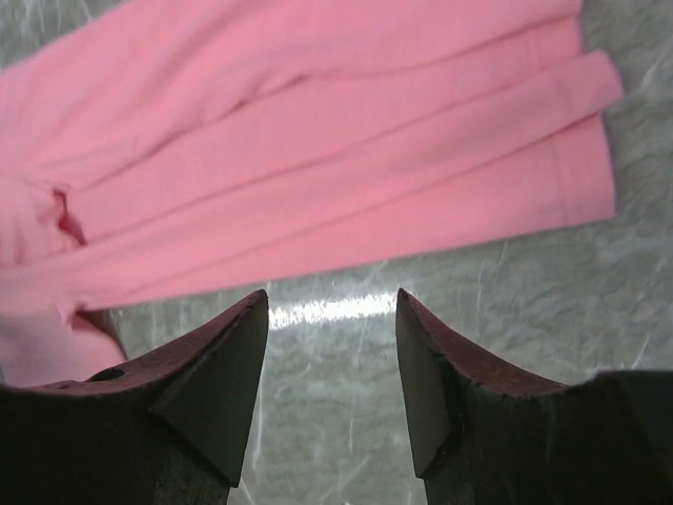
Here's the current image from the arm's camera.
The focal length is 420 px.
What advance is still needed to bring the fingertips level with the pink cloth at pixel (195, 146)? Report lengths in inches. Round it.
Answer:
6
Does the pink cloth lie on the left-hand or right-hand side of the gripper?
Answer:
left
